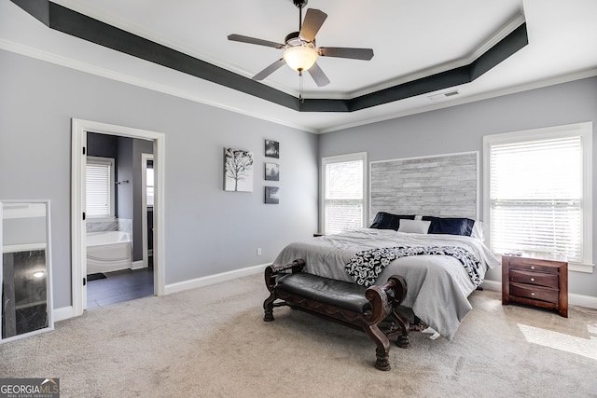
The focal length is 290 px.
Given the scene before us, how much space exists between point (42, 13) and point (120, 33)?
595mm

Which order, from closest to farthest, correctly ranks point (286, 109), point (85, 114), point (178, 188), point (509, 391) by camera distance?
point (509, 391) → point (85, 114) → point (178, 188) → point (286, 109)

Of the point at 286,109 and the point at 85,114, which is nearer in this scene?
the point at 85,114

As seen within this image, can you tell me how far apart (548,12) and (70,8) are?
12.9 ft

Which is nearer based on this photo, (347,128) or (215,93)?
(215,93)

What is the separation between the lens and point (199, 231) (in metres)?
4.16

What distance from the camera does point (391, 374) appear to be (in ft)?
6.72

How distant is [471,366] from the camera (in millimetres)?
2146

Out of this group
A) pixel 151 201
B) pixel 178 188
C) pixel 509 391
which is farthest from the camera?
pixel 151 201

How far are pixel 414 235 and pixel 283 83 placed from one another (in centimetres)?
287

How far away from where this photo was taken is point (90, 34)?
2658mm

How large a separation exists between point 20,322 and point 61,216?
1.00m

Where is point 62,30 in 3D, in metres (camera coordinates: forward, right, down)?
(2.51, -2.03, -1.46)

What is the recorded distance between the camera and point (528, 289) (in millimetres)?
3268

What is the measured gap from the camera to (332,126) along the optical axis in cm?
583

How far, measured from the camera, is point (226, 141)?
177 inches

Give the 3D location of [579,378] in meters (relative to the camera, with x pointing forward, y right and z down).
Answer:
(1.99, 1.92, 1.23)

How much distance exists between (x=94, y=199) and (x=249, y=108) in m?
3.86

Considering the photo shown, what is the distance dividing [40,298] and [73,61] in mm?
2398

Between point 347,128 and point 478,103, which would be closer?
point 478,103

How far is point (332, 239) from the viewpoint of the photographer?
3.64 metres

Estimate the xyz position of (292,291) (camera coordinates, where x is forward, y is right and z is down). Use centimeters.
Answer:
(277, -6, 88)

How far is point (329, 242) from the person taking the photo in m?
3.34
